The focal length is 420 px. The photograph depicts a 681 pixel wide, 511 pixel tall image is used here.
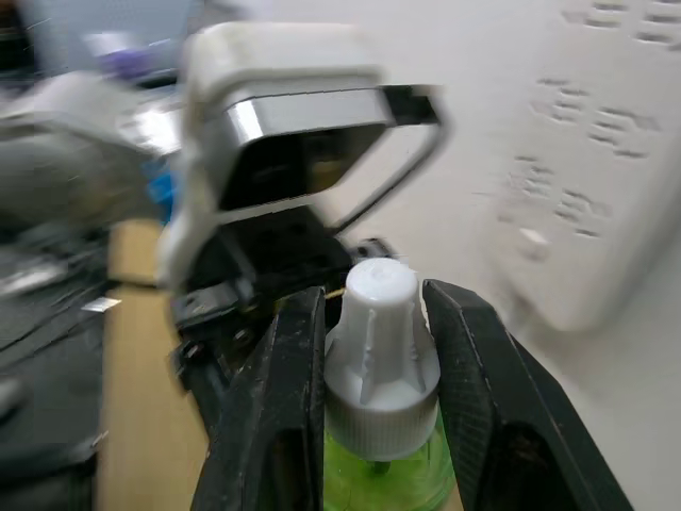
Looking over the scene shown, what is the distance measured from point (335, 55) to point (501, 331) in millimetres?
76

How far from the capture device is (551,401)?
61mm

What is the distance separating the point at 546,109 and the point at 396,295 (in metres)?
0.20

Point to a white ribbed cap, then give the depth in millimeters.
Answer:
[381,341], 79 millimeters

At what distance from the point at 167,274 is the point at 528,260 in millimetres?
211

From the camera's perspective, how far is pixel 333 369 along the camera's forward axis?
0.09 metres

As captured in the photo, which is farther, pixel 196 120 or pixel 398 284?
pixel 196 120

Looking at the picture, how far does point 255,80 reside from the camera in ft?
0.31

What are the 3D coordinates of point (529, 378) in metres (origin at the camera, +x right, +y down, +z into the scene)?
(0.029, 0.020, 0.064)

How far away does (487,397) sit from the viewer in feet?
0.20

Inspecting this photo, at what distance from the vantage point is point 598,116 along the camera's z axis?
0.20 meters

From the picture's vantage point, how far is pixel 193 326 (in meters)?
0.14

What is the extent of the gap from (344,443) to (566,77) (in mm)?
216

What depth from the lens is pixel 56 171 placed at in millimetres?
207

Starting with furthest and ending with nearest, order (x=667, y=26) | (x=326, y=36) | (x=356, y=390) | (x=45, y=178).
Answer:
1. (x=45, y=178)
2. (x=667, y=26)
3. (x=326, y=36)
4. (x=356, y=390)

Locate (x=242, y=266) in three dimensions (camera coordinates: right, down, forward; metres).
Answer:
(-0.033, 0.005, 0.139)

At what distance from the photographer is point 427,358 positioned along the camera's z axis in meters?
0.08

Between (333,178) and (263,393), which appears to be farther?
(333,178)
